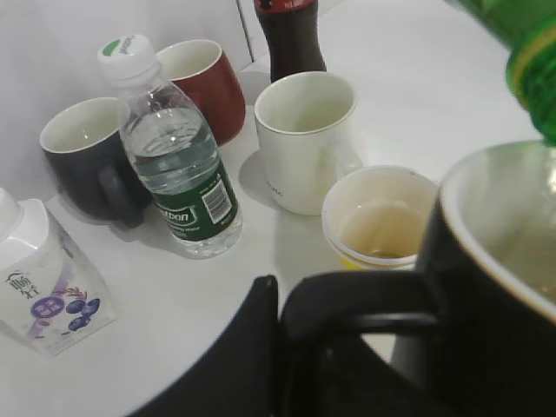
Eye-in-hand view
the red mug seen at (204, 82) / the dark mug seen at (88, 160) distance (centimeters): 12.8
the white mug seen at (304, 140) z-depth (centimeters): 30.3
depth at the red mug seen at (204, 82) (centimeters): 40.2
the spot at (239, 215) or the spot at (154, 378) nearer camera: spot at (154, 378)
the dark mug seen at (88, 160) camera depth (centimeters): 34.0
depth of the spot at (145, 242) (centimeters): 37.2
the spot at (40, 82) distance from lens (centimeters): 39.8
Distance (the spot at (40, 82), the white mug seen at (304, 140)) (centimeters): 26.4
